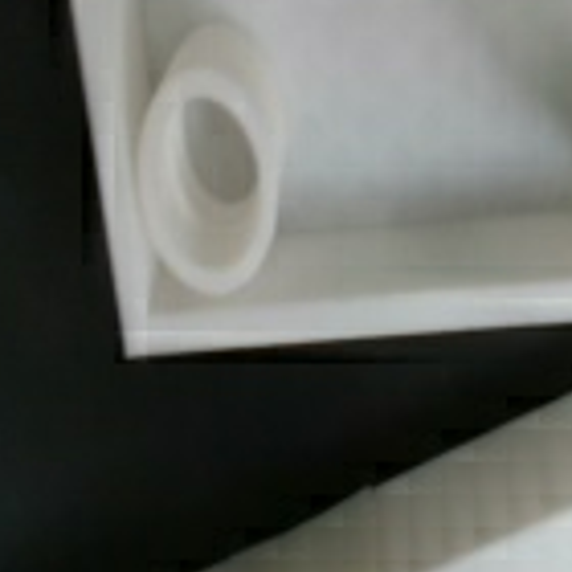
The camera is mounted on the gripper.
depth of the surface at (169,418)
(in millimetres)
Approximately 211 mm

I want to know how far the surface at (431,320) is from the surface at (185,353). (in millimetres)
Approximately 80 mm

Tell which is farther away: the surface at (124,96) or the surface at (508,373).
The surface at (508,373)

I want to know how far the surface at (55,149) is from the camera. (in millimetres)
Approximately 191 mm

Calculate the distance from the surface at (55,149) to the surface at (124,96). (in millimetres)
Approximately 43 mm

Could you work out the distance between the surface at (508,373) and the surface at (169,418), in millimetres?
Approximately 108 mm

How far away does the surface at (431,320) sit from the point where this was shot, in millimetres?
Approximately 165 mm

